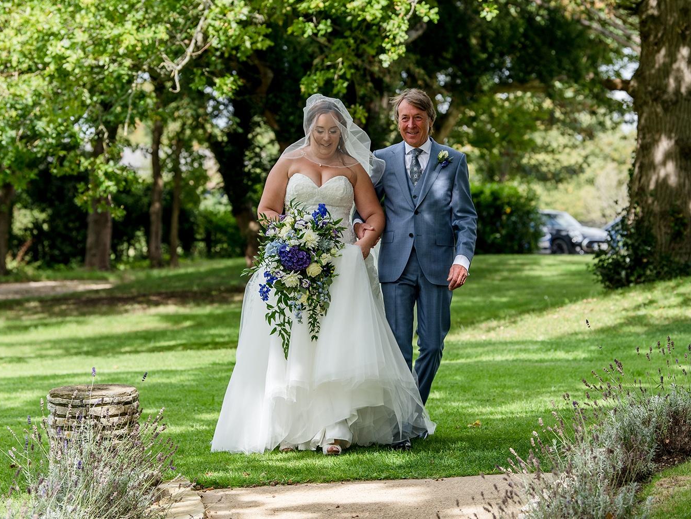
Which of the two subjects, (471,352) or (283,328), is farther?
(471,352)

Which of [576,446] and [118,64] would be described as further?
[118,64]

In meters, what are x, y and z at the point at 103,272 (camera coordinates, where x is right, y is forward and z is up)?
(-7.48, 54.91, -0.39)

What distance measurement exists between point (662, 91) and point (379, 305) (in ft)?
53.1

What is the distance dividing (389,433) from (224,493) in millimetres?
2199

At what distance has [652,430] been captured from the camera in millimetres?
9706

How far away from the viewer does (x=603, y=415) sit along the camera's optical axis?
1114 centimetres

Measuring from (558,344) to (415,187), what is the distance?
1119cm

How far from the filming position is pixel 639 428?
9.63 metres

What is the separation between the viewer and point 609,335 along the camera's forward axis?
23.5 meters

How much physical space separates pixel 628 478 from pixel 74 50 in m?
17.2

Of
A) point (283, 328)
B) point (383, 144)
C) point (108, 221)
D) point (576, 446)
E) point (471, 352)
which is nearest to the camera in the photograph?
point (576, 446)

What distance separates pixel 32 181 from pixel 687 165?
34.8 metres

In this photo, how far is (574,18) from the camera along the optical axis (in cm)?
4009

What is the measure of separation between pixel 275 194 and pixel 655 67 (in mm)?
16376

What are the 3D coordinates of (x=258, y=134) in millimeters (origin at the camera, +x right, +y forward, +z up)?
(-1934, 39558, 2797)

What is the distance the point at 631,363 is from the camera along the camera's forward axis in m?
18.2

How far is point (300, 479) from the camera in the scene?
10.4m

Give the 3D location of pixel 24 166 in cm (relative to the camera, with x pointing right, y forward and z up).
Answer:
(-553, 3054, 160)

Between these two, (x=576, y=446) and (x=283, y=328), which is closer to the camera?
(x=576, y=446)

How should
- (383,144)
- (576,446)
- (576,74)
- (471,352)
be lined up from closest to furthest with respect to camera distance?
(576,446)
(471,352)
(383,144)
(576,74)

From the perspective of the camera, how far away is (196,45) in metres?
28.6

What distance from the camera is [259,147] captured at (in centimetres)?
3990
